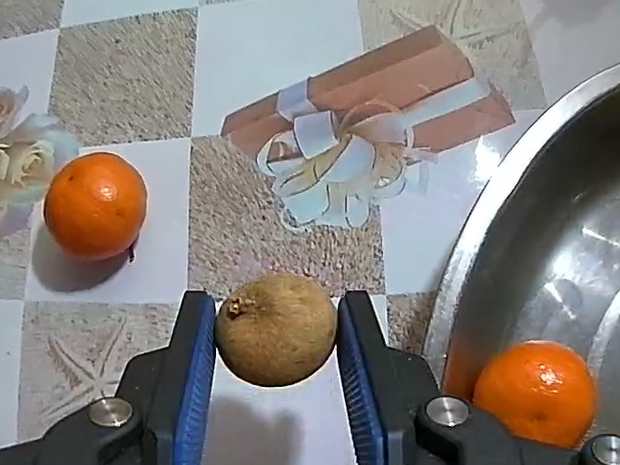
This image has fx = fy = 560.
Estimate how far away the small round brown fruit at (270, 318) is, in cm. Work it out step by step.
Physical size ≈ 2.3 cm
Edges: (253, 281), (300, 379)
Size in pixels = sqrt((300 - 253)^2 + (379 - 281)^2) = 109 px
Depth = focal length * physical size / size in pixels = 560 * 2.3 / 109 = 11.8 cm
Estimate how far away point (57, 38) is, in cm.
23.7
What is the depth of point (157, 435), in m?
0.076
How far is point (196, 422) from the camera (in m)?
0.086
